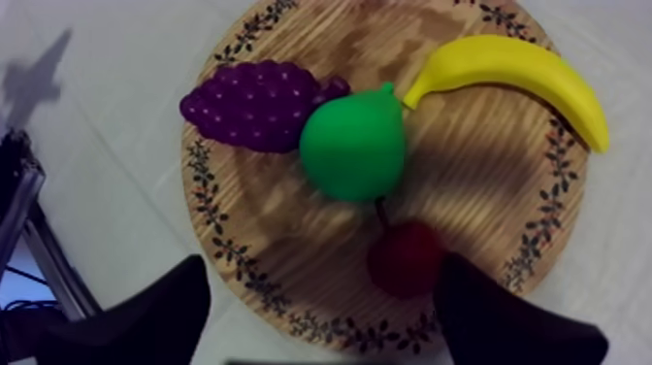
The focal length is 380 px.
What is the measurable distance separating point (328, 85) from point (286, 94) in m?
0.028

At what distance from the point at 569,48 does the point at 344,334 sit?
0.897ft

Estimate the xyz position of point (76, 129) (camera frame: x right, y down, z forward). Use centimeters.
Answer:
(-28.0, -5.8, 33.1)

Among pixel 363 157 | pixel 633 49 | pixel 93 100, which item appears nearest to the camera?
pixel 363 157

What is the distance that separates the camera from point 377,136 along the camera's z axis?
0.687 feet

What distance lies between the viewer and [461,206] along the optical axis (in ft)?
0.794

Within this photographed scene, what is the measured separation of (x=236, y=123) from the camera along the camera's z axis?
23.4 cm

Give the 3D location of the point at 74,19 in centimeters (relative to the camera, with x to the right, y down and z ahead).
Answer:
(-33.5, -20.9, 36.2)

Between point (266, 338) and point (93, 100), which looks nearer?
point (266, 338)

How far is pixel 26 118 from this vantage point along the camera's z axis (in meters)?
0.361

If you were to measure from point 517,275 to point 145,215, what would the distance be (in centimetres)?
29.5

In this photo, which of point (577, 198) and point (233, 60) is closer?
point (577, 198)

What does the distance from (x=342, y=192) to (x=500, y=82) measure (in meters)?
0.141

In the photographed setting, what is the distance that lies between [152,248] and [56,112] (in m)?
0.225

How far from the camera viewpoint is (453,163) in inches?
9.77

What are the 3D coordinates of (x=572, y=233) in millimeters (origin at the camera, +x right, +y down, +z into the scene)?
(166, 35, 227)

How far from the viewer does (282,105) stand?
0.758 feet

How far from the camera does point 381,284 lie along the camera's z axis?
8.64 inches

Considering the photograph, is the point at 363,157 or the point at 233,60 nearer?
the point at 363,157

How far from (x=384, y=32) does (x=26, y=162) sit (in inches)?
16.00

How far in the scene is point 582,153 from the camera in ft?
0.722

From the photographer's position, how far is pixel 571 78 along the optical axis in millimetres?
201

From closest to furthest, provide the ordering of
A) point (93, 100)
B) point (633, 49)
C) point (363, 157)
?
1. point (363, 157)
2. point (633, 49)
3. point (93, 100)
